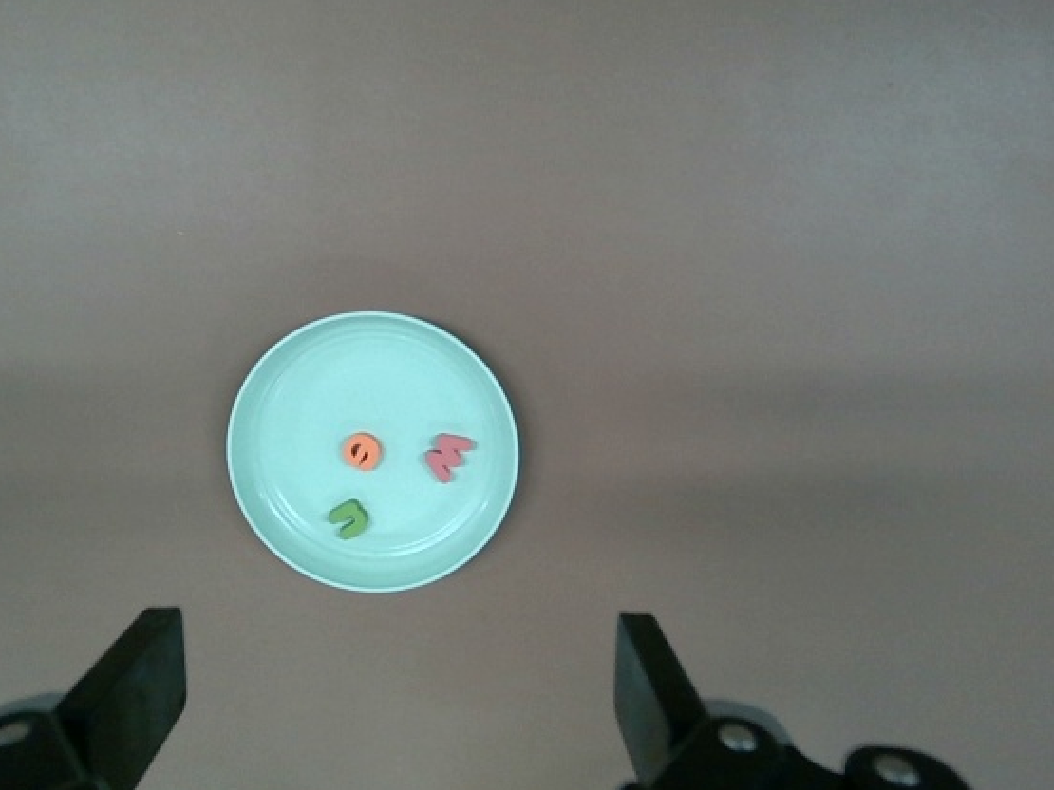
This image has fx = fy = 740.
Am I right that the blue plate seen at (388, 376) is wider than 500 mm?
No

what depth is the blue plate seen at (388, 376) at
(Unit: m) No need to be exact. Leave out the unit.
0.51

